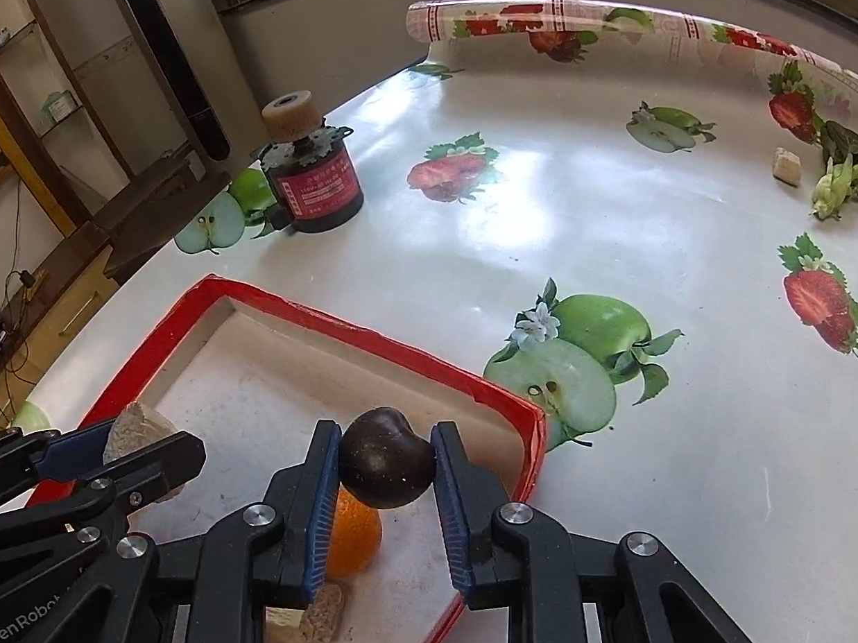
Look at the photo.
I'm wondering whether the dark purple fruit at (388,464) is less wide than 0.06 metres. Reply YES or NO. YES.
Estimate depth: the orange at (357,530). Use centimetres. 13.2
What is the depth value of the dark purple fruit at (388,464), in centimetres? 10.9
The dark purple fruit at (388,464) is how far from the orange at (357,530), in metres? 0.042
